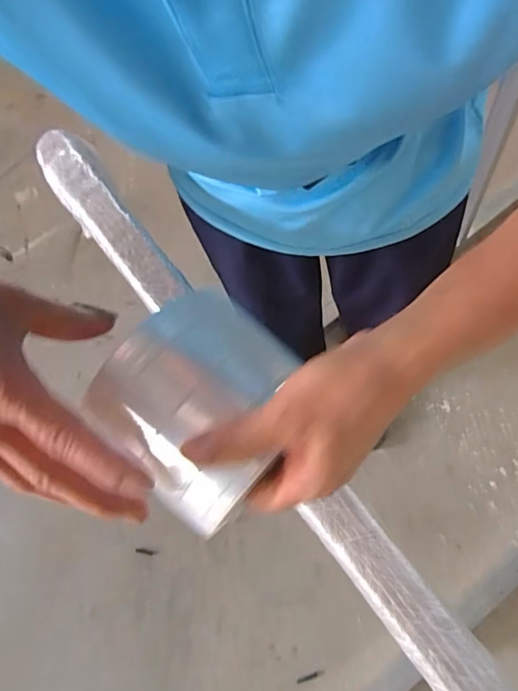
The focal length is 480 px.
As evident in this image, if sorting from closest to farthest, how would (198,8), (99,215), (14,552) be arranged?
(198,8) → (99,215) → (14,552)

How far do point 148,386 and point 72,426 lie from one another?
45 millimetres

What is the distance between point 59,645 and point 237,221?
1.014 meters

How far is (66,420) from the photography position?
0.238m

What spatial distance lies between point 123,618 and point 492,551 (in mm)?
827

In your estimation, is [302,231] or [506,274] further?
[302,231]

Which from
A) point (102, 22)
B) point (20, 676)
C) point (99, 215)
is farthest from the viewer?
point (20, 676)

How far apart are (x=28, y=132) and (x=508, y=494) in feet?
5.593

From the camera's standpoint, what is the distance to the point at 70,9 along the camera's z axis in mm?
218

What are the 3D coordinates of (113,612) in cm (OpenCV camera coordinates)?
(-31.0, 59.7, 107.1)

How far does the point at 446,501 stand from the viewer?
1028 mm

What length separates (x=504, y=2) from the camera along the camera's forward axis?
0.174 m

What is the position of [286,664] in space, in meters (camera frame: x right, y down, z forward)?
(0.062, 0.679, 0.951)

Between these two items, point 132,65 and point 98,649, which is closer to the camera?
point 132,65

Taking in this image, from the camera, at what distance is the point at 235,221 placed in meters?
0.542

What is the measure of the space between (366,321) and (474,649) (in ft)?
1.810

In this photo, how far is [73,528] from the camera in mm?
1163

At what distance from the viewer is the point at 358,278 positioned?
65.4cm

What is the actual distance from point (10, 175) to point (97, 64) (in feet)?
5.064

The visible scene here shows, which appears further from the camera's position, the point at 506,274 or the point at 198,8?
the point at 506,274

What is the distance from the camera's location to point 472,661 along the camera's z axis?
0.291 meters

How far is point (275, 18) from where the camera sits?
0.653 feet

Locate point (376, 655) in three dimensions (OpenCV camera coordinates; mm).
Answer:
(244, 640, 897)
